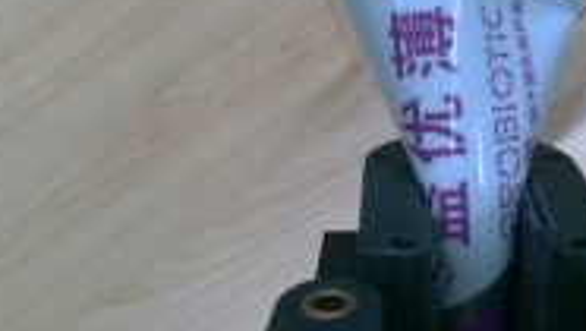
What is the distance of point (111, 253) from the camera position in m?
0.30

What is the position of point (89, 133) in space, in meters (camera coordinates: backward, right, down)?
(-0.325, -0.090, -0.014)

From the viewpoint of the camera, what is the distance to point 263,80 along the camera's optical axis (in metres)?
0.32

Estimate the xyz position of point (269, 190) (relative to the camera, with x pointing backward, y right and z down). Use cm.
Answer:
(-29.9, -0.9, 1.1)

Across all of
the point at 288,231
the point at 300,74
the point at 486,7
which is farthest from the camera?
the point at 300,74

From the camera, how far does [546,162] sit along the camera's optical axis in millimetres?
93

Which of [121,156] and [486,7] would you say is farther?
[121,156]

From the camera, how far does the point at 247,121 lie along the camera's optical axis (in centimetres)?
31.2

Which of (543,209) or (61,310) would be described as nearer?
(543,209)

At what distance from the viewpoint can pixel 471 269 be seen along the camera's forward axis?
87mm

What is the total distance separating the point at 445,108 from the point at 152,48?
270 mm

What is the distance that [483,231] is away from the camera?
86 millimetres

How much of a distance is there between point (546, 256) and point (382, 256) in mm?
19

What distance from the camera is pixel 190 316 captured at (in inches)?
11.32

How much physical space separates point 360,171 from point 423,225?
0.701 ft

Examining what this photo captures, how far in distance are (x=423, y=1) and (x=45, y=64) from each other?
0.972 ft

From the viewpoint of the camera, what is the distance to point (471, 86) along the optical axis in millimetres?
80

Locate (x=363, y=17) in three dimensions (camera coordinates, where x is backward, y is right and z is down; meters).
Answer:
(-0.081, 0.009, -0.018)

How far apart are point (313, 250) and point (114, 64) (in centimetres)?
13.2

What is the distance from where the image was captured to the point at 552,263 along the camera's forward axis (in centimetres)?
7.4

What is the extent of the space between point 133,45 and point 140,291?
4.58 inches

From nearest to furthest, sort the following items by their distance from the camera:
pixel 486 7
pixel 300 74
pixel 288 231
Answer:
pixel 486 7, pixel 288 231, pixel 300 74

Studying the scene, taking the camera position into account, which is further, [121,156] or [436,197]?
[121,156]
